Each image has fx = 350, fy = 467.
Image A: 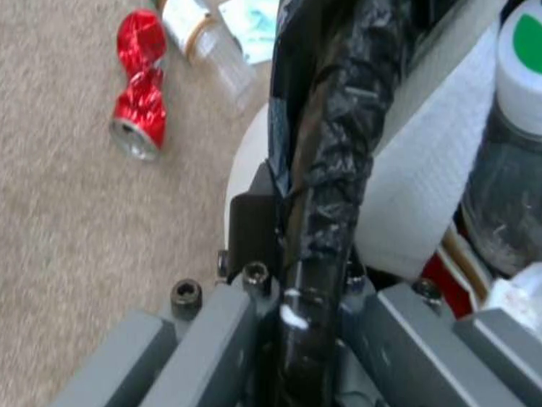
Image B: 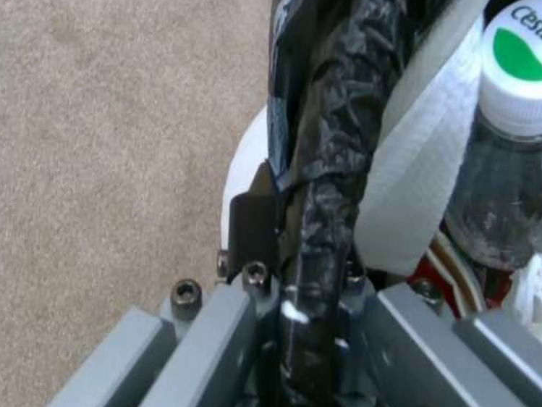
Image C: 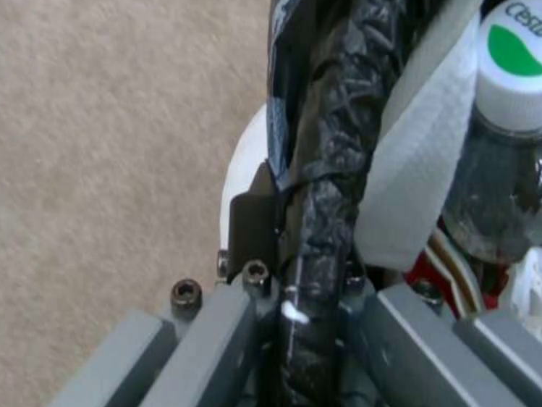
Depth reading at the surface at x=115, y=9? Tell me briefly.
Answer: It's about 422 mm away.
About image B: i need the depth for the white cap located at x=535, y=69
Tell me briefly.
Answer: The white cap located at x=535, y=69 sits about 109 mm away.
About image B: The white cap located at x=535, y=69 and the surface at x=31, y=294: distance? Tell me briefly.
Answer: The distance is about 470 mm.
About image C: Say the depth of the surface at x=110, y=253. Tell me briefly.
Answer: 373 mm.
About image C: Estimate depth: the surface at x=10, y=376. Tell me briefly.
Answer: I'd say 317 mm.
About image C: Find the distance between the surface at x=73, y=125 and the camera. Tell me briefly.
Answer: Roughly 378 mm from the viewpoint.
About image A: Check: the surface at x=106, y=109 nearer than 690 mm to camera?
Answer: yes
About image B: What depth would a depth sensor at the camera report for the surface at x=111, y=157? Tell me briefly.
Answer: That's 484 mm.
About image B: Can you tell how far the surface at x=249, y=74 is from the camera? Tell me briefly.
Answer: The depth is 641 mm.
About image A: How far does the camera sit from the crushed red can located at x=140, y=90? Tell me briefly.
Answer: Roughly 345 mm from the viewpoint.
